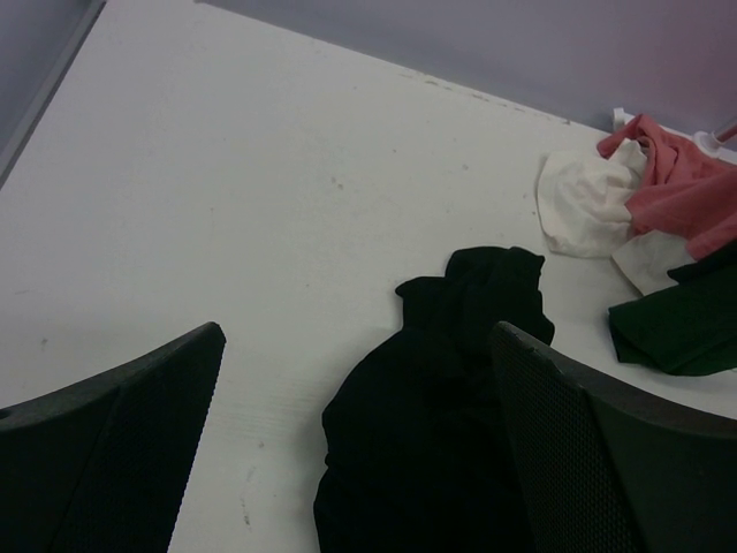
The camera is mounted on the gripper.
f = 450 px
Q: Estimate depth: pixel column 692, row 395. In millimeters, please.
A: Around 540 mm.
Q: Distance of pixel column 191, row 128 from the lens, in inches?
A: About 19.4 in.
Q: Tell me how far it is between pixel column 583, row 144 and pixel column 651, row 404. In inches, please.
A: Estimated: 28.2 in.
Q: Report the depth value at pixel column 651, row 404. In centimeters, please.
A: 7.9 cm or so.
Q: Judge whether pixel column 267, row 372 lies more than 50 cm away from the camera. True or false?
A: false
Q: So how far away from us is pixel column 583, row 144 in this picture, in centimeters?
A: 69.7 cm.
